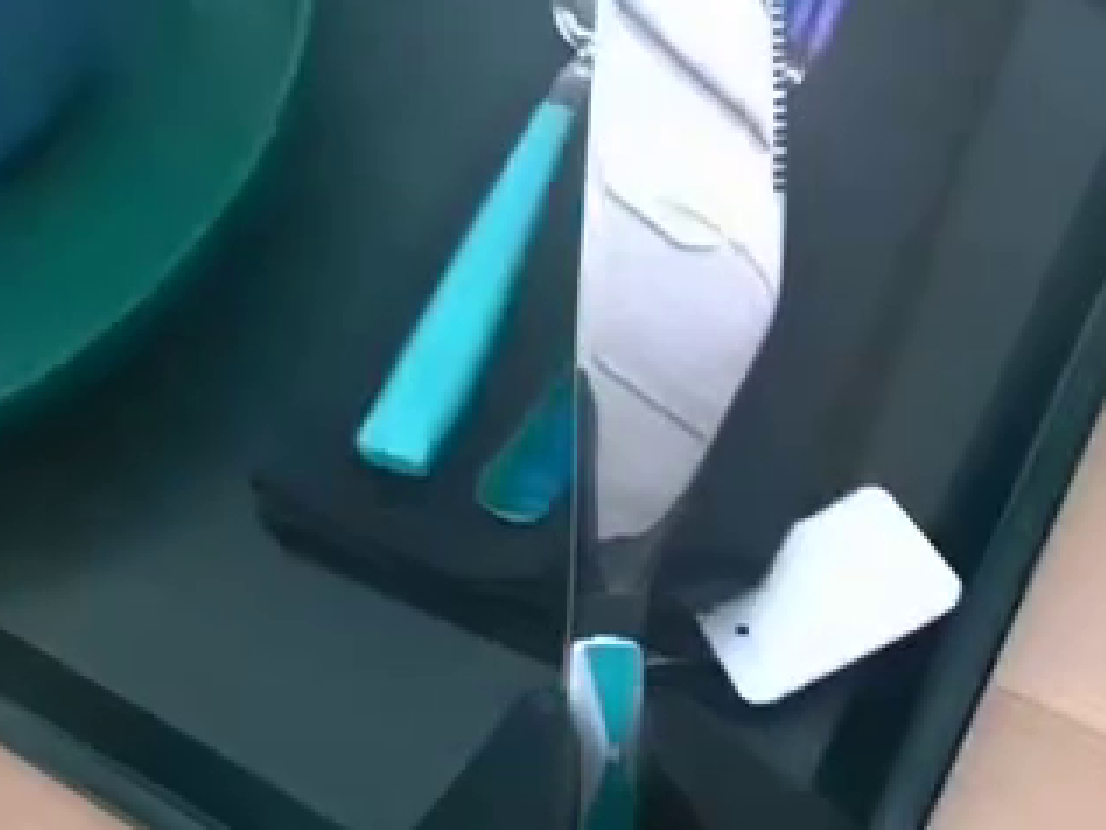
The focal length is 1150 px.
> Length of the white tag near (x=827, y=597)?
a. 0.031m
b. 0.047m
b. 0.047m
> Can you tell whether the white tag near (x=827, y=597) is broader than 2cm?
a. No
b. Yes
b. Yes
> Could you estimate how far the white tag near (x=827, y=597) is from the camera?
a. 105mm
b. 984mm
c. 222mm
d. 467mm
c. 222mm
